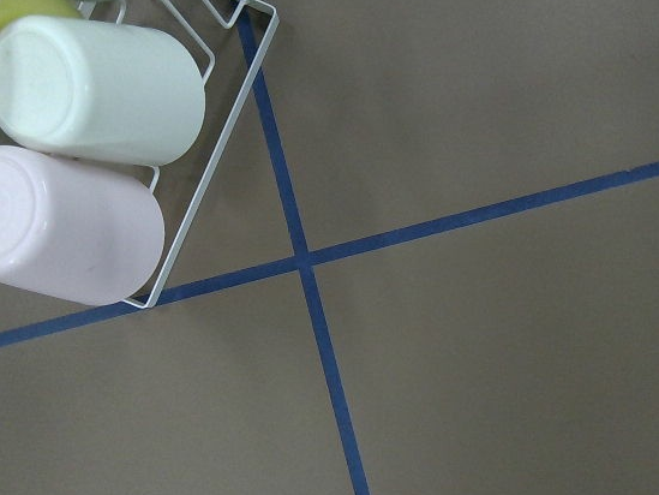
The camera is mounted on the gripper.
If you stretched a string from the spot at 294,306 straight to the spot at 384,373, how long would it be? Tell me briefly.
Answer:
They're about 79 mm apart.
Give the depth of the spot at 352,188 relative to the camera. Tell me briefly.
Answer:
Approximately 398 mm.
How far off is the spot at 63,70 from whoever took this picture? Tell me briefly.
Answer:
Somewhere near 245 mm.
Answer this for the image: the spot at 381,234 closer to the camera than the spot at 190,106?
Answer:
No
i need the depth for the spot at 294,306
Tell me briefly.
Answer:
Maybe 395 mm.
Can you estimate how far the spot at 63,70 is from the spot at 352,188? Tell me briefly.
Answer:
I get 204 mm.
